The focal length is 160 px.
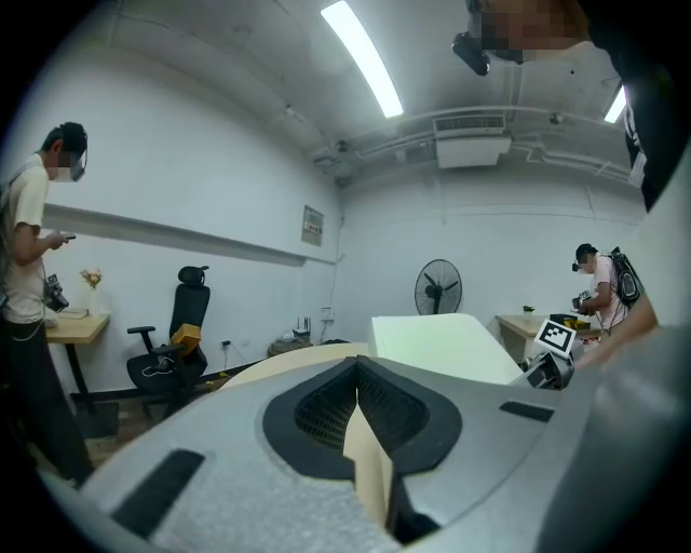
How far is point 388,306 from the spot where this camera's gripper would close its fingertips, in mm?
2370

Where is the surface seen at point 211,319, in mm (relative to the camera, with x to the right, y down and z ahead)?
(-1357, 424, 1301)

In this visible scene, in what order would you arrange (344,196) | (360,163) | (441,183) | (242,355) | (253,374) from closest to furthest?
(253,374), (242,355), (441,183), (360,163), (344,196)

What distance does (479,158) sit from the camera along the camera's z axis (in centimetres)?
155.0

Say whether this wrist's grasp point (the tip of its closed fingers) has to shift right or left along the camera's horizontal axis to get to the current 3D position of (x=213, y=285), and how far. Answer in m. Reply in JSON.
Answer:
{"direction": "left", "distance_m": 1.336}

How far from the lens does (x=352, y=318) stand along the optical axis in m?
2.635

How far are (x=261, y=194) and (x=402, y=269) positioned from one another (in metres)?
2.071

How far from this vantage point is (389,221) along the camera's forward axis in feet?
8.053

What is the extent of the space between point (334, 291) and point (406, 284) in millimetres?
1221

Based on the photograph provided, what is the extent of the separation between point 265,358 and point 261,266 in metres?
1.157

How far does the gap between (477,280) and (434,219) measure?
1027 millimetres

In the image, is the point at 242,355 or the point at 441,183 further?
the point at 441,183

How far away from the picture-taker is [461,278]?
192.3cm

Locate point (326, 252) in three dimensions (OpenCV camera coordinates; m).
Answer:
(-0.367, -0.394, 2.643)

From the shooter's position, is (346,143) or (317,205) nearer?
(346,143)

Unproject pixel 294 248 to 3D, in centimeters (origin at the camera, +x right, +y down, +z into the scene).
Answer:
(-72.5, -36.1, 208.4)

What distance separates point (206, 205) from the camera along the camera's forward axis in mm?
1135

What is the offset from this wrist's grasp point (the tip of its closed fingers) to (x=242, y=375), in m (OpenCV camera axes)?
(-0.392, 0.304, 0.364)

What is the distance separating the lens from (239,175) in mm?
1353

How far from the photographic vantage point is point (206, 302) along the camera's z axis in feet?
3.106

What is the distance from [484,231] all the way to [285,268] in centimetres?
272.9

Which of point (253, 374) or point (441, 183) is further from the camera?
point (441, 183)

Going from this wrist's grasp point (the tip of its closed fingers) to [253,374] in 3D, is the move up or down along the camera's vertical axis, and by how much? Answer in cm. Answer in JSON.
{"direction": "down", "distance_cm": 30.6}

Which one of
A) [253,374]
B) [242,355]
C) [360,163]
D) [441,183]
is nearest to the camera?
[253,374]

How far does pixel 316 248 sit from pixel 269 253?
0.761 m

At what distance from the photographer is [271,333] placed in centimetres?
191.1

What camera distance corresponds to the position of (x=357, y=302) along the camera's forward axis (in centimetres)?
261.2
